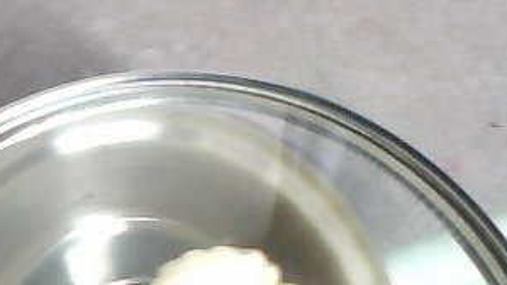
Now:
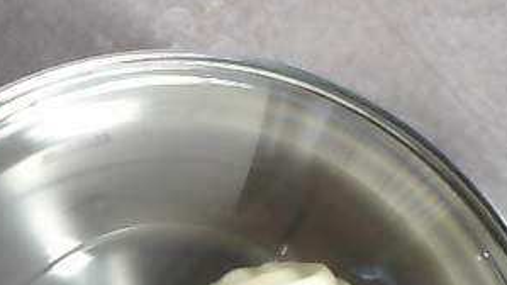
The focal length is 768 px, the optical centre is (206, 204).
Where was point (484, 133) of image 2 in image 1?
hidden
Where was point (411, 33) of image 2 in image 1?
[334, 81]
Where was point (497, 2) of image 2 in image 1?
[403, 61]
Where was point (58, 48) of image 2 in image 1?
[53, 76]
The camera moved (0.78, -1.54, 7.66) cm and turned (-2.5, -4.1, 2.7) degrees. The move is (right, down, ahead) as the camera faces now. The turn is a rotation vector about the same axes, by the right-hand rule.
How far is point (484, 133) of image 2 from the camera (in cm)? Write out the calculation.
In image 1: hidden, so can't triangulate
Depth by eye ≈ 32.7 cm
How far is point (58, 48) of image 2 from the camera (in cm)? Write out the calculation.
In image 1: (53, 76)
Lens distortion: small
With the camera's turn undone = (53, 76) rotated by (2.5, 4.1, -2.7) degrees = (102, 49)
Parallax in x = 102 − 58 = 44 px
Pixels from centre = 102 − 206 = -104 px
Depth = (focal length × move right − pixels from centre × move ahead) ÷ parallax = (768 × 0.78 − (-104) × 7.66) ÷ 44 = (599.04 − (-796.64)) ÷ 44 = 1395.68 ÷ 44 = 31.7 cm
